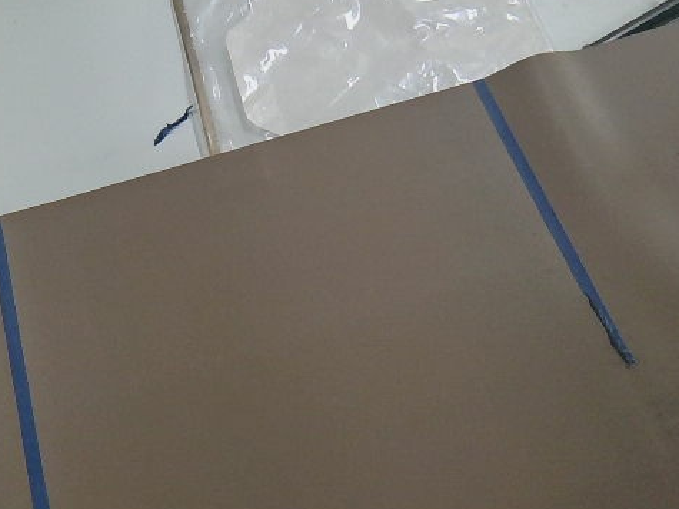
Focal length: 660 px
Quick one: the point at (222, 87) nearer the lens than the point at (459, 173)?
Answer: No
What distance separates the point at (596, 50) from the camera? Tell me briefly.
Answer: Close to 22.8 in.
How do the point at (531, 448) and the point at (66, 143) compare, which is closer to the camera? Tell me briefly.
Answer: Closer: the point at (531, 448)
